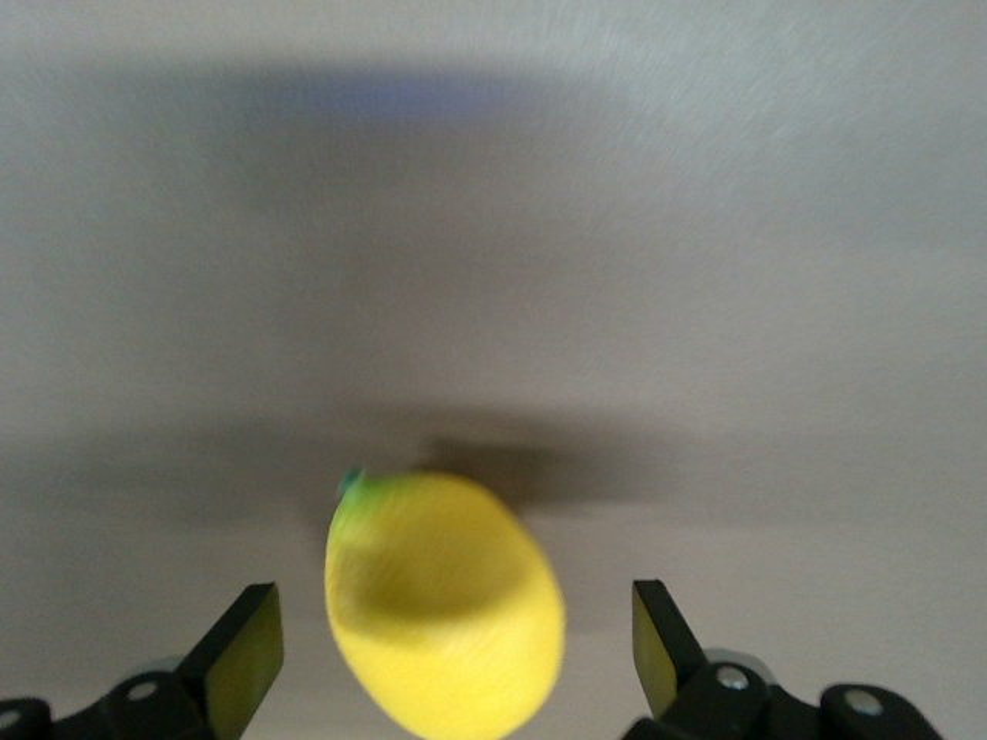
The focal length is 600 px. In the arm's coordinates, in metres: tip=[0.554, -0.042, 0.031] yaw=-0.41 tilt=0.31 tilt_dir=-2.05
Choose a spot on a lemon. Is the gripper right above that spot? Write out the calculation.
Lemon: pixel (448, 609)
Spot straight below the gripper: (458, 589)
Gap right in the image ≈ -0.001 m
Gap up in the image ≈ 0.009 m, ignoring height (the point only appears below the landing spot because of the viewpoint)
Image right, in the arm's axes = (cos(yaw), sin(yaw)) = (cos(-0.41), sin(-0.41)) = (0.917, -0.399)
Image up, in the arm's axes = (-sin(yaw), cos(yaw)) = (0.399, 0.917)
Move = gap right * image right + gap up * image up = -0.001 * (0.917, -0.399) + 0.009 * (0.399, 0.917) = (0.003, 0.009) m
New position = tip + move = (0.554, -0.042) + (0.003, 0.009) = (0.557, -0.033) m
Length of the move = sqrt(0.003^2 + 0.009^2) = 0.009 m
Lined up (within 0.02 m)? 0.009 < 0.02, so yes
